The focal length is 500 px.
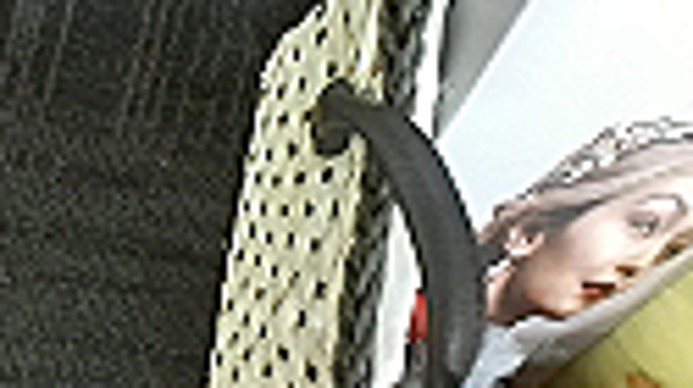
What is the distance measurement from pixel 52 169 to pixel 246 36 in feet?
0.441

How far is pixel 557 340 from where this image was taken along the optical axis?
26.2 cm

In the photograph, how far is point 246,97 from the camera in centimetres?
30.2

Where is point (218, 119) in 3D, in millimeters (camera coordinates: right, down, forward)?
(-77, -45, 296)

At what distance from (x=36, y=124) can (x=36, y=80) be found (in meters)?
0.023

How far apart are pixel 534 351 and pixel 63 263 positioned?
0.260 metres

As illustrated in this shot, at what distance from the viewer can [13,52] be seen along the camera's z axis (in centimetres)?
25.0

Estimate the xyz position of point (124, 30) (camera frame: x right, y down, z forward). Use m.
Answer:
(-0.124, -0.092, 0.273)

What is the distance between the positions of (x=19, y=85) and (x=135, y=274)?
0.118m

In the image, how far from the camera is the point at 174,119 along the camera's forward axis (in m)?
0.285

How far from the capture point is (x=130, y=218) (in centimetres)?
27.8

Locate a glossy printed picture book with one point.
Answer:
(612, 213)

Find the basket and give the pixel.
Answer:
(279,257)

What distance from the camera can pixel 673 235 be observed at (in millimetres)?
219

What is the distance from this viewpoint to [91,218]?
0.885 feet

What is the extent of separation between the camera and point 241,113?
30.1cm
